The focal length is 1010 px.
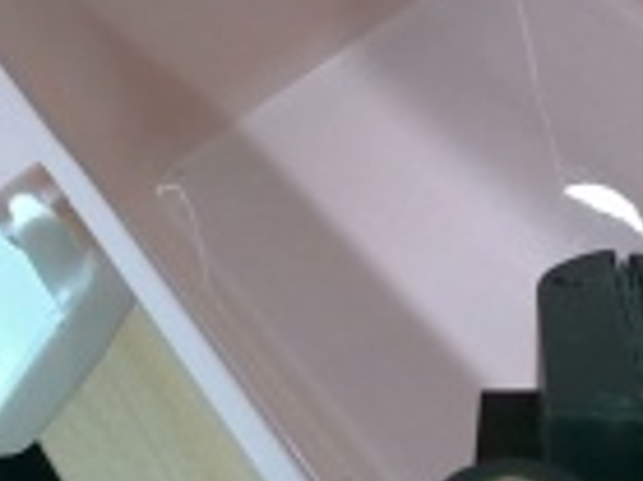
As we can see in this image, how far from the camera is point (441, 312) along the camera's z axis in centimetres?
24.3

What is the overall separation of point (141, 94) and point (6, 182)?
0.515ft

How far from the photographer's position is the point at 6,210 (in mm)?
122

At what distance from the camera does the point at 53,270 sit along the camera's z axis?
0.13 m

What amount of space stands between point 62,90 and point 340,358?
0.295ft

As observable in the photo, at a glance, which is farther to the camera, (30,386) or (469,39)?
(469,39)

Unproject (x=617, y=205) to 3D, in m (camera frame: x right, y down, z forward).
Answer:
(0.075, -0.009, 0.246)

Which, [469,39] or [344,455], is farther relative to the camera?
[469,39]

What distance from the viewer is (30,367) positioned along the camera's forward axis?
0.444 ft

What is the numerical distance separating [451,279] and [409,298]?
0.037 feet

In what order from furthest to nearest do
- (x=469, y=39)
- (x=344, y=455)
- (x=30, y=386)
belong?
1. (x=469, y=39)
2. (x=344, y=455)
3. (x=30, y=386)

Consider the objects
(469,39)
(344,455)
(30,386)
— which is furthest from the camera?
(469,39)

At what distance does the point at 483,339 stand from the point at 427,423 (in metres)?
0.02

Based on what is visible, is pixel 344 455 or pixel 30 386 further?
pixel 344 455

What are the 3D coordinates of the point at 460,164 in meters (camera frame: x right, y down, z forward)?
(0.037, -0.020, 0.266)

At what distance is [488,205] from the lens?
0.841 ft

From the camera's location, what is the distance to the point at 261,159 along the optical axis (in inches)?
11.24

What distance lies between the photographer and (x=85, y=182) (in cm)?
11.8

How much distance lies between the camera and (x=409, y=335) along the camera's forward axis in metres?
0.24

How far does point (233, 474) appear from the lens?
0.23m

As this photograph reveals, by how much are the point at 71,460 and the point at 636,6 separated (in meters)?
0.19

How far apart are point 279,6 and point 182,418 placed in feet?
0.37

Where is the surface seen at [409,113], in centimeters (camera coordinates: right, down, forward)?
(2.5, -3.5, 28.0)
